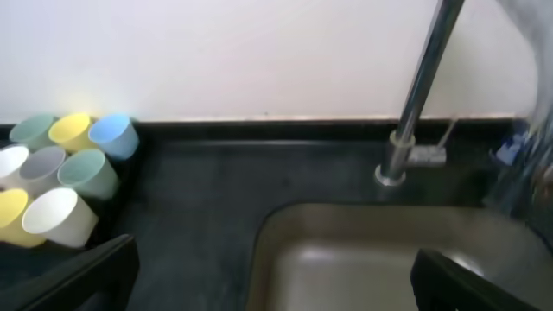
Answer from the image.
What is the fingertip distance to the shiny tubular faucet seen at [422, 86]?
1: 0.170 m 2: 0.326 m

2

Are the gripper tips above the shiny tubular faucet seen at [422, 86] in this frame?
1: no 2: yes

1

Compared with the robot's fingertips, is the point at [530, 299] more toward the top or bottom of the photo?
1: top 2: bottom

2

